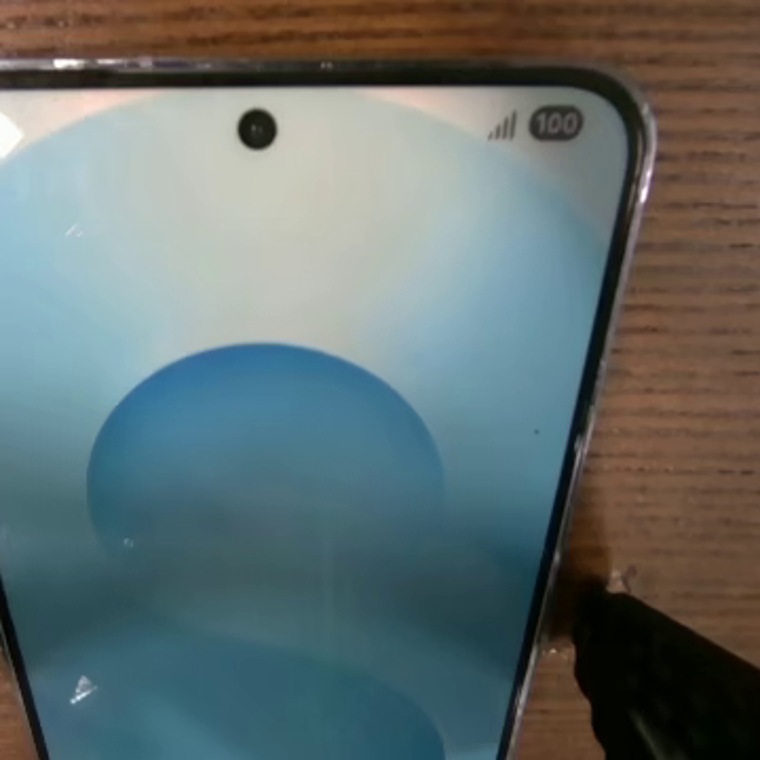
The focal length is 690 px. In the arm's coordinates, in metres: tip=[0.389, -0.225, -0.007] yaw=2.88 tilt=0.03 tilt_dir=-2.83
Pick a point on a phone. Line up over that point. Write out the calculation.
Phone: pixel (267, 264)
Where the gripper would land: (281, 623)
Offset right in the image ≈ -0.002 m
Offset up in the image ≈ 0.053 m
Image right, in the arm's axes = (cos(yaw), sin(yaw)) = (cos(2.88), sin(2.88)) = (-0.966, 0.259)
Image up, in the arm's axes = (-sin(yaw), cos(yaw)) = (-0.259, -0.966)
Move = offset right × image right + offset up × image up = -0.002 × (-0.966, 0.259) + 0.053 × (-0.259, -0.966) = (-0.012, -0.052) m
Goal = tip + move = (0.389, -0.225) + (-0.012, -0.052) = (0.377, -0.277) m
Length of the move = √((-0.012)² + (-0.052)²) = 0.053 m
Already lined up (within 0.02 m)? 0.053 ≥ 0.02, so no
